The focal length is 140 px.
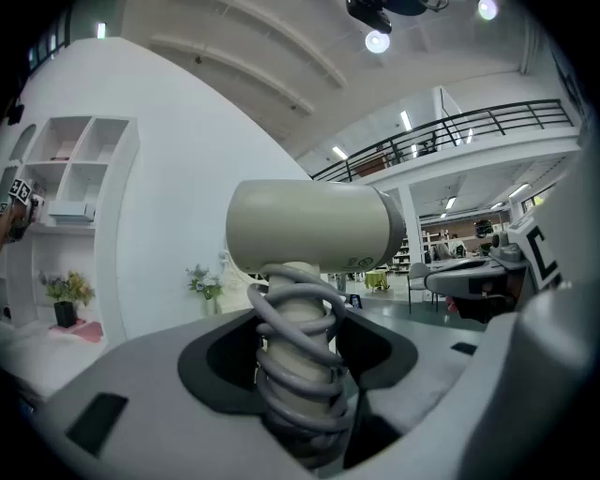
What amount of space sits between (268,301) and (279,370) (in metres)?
0.04

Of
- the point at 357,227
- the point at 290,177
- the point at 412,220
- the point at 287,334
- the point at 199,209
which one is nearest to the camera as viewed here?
the point at 287,334

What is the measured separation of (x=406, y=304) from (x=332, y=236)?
287.6cm

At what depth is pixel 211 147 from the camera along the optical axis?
2.521ft

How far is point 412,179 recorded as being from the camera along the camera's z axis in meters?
1.96

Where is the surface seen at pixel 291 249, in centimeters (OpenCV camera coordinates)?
(-0.6, 0.7, 9.4)

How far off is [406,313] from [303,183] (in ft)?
8.37

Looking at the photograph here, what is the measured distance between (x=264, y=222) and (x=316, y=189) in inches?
1.73

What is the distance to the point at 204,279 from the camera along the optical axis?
623mm

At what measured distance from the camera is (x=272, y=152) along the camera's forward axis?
1.15m

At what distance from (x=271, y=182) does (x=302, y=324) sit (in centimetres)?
9.8

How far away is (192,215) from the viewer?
2.274ft

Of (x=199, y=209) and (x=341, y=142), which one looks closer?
(x=199, y=209)

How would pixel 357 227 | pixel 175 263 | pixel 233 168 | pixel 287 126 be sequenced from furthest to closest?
pixel 287 126
pixel 233 168
pixel 175 263
pixel 357 227

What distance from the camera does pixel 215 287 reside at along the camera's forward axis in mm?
671

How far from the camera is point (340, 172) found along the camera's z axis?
3013mm

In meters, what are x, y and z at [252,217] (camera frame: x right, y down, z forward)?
(-0.031, -0.014, 0.090)

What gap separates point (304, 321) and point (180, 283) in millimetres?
861

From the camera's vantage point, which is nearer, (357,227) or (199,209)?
(357,227)

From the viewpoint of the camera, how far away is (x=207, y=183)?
75.9 centimetres

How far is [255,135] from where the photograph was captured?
1.03 metres

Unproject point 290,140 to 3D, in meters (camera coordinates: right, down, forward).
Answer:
(-0.275, -2.894, 3.615)

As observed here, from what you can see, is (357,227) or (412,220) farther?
(412,220)
